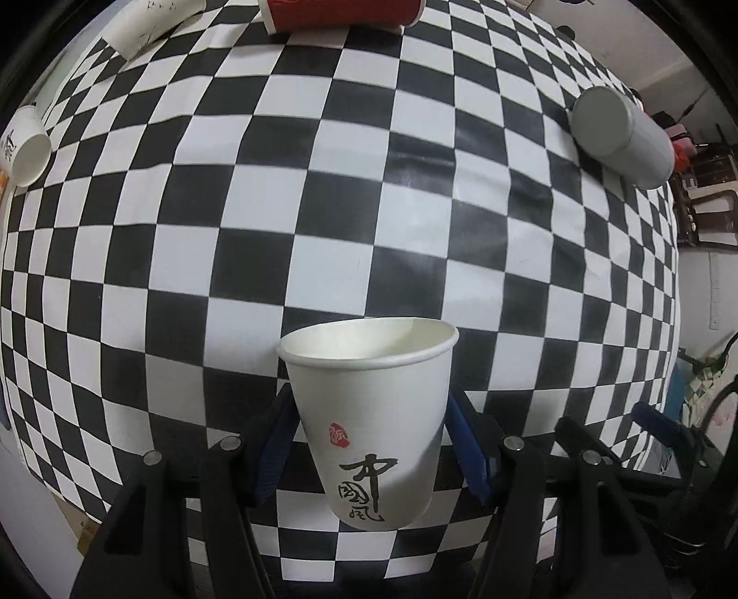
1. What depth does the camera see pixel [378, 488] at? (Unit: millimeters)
~93 mm
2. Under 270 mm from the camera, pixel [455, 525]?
yes
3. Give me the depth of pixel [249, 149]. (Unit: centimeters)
~13.9 cm
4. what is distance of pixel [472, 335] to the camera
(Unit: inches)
~6.6 in
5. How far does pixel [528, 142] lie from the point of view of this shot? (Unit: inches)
~6.8 in
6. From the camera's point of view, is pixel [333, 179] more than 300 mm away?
no
